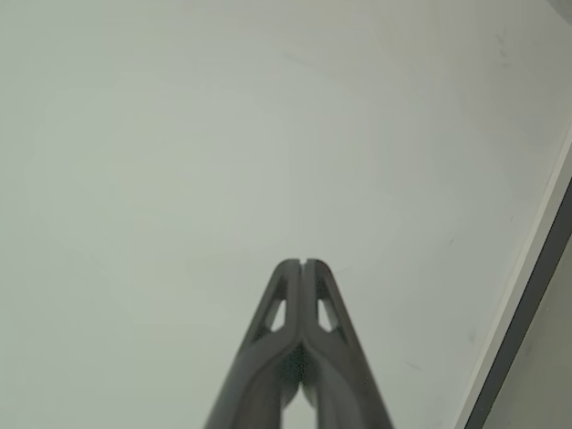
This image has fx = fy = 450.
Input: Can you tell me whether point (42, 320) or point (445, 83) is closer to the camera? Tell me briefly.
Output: Point (445, 83) is nearer.
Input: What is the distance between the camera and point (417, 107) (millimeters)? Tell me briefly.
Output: Somewhere near 606mm.
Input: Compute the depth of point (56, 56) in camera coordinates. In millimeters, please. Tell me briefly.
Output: I'd estimate 573mm.
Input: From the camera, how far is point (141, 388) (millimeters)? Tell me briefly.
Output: Roughly 835mm from the viewpoint.
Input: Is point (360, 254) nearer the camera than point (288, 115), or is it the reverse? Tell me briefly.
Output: That would be point (288, 115).
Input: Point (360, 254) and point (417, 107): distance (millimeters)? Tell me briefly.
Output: Estimated: 239mm.
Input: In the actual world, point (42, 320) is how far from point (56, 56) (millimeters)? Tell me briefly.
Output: Looks like 435mm.
